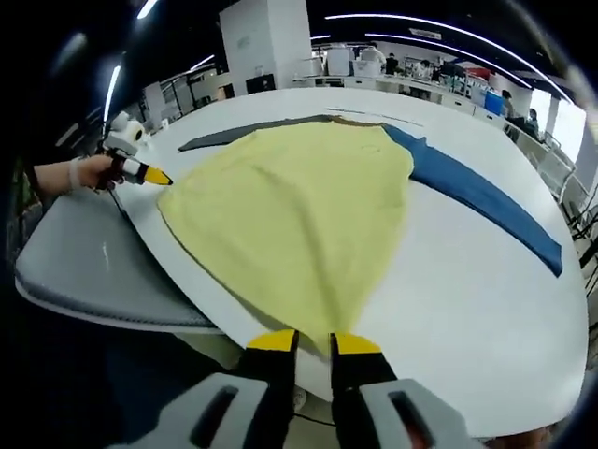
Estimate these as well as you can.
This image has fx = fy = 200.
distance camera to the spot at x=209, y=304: 14 cm
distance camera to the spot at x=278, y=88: 213 cm
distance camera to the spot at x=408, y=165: 23 cm
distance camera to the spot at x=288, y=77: 210 cm
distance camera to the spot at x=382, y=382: 6 cm
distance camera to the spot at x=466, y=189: 21 cm
